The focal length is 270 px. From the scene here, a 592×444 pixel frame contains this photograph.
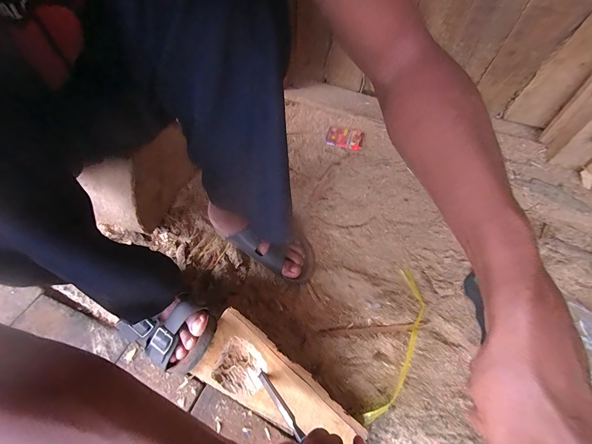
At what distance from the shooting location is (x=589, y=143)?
0.61 m

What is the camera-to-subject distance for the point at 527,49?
62.7 centimetres

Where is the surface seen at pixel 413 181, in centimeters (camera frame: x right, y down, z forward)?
(29.3, -10.1, 68.2)

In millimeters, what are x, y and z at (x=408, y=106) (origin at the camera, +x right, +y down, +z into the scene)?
(98, -100, 238)

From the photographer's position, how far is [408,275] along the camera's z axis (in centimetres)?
54.8

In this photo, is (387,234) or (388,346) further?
(387,234)

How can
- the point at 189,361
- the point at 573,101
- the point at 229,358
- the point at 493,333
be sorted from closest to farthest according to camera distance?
the point at 493,333 < the point at 189,361 < the point at 229,358 < the point at 573,101

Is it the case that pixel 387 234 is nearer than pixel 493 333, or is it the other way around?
pixel 493 333

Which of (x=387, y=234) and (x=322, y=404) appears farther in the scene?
(x=387, y=234)

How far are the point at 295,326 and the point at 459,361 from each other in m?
0.28

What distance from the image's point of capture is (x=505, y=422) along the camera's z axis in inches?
6.30

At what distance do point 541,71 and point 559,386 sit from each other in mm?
771

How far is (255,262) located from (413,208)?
15.40 inches

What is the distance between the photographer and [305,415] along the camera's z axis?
39.6cm

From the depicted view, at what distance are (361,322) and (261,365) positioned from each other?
190 millimetres

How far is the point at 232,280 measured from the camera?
1.788 ft

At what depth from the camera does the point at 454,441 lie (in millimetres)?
383

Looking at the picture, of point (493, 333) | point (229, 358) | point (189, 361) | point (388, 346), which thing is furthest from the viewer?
point (388, 346)

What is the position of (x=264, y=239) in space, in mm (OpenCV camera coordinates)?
(-62, 33, 534)

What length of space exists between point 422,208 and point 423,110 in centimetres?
46.7

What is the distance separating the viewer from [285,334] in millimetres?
477

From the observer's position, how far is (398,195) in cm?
66.3

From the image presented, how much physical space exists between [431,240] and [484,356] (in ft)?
1.53
